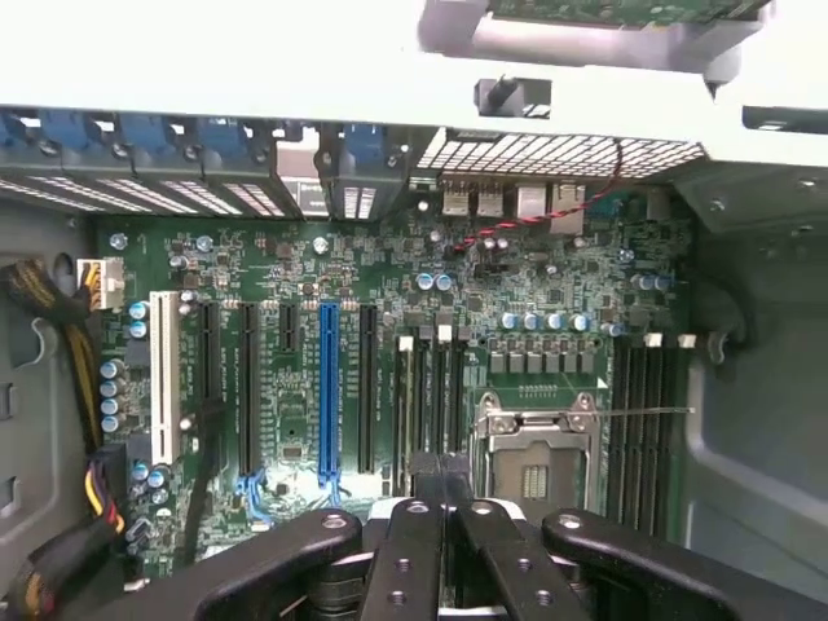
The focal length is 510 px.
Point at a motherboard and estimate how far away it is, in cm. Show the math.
Position in the image: (334, 349)
Edges: (102, 399), (612, 368)
Span in the image = sqrt((612 - 102)**2 + (399 - 368)**2) = 511 px
Physical span ~ 27.8 cm
Distance from the camera = focal length * physical span / span in the image = 510 * 27.8 / 511 = 27.7 cm
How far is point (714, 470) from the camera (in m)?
0.284
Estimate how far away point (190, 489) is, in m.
0.272
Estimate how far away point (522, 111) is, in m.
0.127
